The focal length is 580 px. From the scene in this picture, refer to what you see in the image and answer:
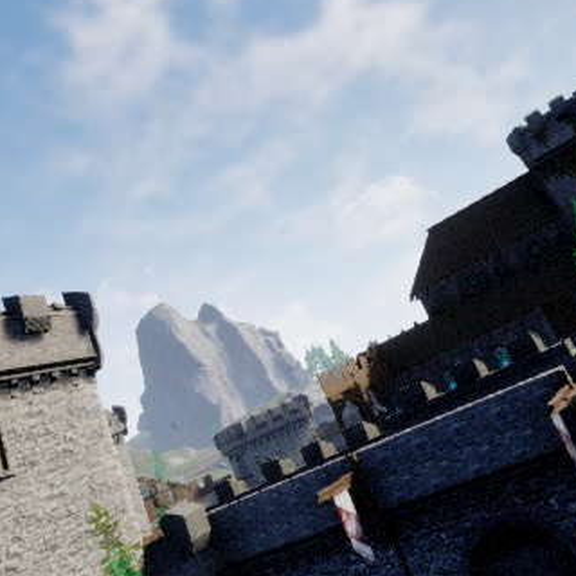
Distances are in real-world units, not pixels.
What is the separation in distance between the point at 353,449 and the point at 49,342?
52.6 feet

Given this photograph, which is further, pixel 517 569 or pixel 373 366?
pixel 373 366

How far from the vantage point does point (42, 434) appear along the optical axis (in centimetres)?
2770

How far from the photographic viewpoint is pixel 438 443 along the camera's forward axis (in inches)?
944

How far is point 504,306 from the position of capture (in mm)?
46607

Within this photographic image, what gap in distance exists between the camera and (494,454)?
22.7 meters

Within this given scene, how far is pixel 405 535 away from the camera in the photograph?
25519 mm

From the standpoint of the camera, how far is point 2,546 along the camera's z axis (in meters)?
24.7

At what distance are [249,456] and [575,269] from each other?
167ft

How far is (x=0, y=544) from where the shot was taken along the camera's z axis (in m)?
24.7

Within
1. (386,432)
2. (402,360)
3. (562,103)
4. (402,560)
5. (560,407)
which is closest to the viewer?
(560,407)

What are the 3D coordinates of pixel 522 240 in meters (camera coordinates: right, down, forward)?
(20.67, -4.30, 48.04)

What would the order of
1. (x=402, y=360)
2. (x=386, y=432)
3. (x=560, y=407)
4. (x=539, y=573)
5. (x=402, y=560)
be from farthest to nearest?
(x=402, y=360)
(x=386, y=432)
(x=402, y=560)
(x=539, y=573)
(x=560, y=407)

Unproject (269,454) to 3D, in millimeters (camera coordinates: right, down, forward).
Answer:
(-1815, 21622, 79788)

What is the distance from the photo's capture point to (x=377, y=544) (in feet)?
85.6

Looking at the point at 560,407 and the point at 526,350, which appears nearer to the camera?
the point at 560,407

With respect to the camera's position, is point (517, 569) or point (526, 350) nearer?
point (517, 569)

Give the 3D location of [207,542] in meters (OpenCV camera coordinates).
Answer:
(-3.59, 12.11, 29.75)

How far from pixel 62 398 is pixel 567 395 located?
22477mm

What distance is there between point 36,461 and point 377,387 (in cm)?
3260

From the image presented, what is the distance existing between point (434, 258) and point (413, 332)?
738cm

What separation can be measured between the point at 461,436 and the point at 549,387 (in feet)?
13.6

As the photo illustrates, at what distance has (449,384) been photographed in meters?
49.5
